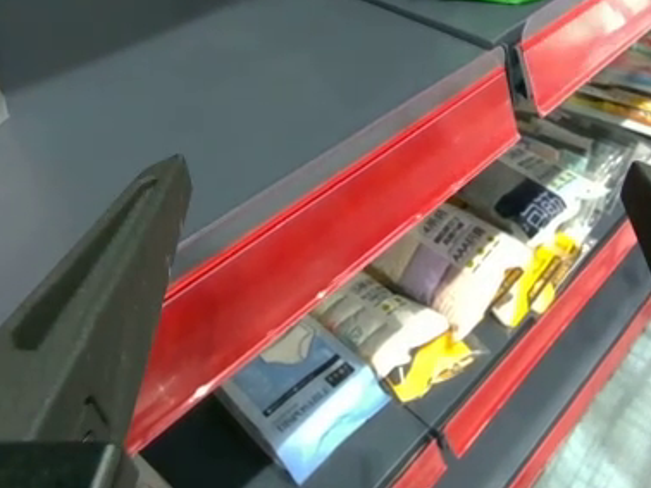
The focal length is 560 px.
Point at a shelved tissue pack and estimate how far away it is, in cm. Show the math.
Pixel: (305, 394)
Endpoints: (257, 439), (351, 351)
Size in the image = sqrt((351 - 257)^2 + (439 - 351)^2) = 129 px
Physical size: about 12.5 cm
Depth = focal length * physical size / size in the image = 560 * 12.5 / 129 = 54.3 cm
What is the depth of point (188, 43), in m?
0.300
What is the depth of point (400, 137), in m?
0.242
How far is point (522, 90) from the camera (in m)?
0.296
